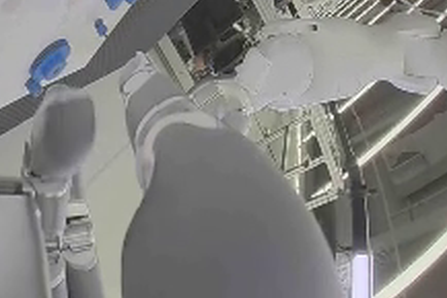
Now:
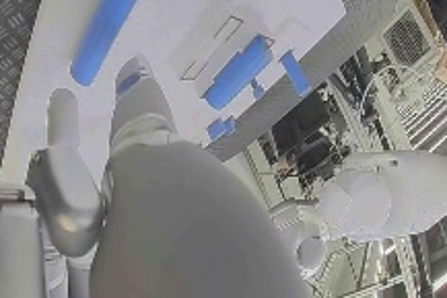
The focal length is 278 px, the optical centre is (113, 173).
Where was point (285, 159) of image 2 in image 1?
[200, 58]
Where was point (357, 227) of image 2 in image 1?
[279, 91]
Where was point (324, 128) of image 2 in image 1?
[238, 24]
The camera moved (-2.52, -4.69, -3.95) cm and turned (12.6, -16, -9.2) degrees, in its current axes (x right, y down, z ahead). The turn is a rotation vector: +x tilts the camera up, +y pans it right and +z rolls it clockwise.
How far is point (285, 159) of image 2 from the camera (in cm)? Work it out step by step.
Same point in image 1: (200, 58)
Lens distortion: too large to triangulate
Depth ≈ 173.6 cm
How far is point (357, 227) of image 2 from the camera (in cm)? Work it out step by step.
Same point in image 1: (279, 91)
Lens distortion: too large to triangulate
Depth ≈ 32.7 cm
